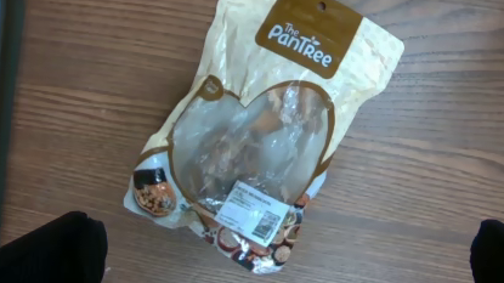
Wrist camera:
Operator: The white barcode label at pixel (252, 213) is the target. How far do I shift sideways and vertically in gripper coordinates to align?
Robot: 2.5 centimetres left; 14.5 centimetres down.
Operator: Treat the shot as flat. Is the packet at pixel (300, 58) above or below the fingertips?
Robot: Above.
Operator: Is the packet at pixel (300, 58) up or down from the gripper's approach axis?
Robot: Down.
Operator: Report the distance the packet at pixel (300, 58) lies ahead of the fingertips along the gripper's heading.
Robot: 21.8 centimetres.
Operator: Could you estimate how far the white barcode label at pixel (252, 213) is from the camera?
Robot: 30.8 centimetres.
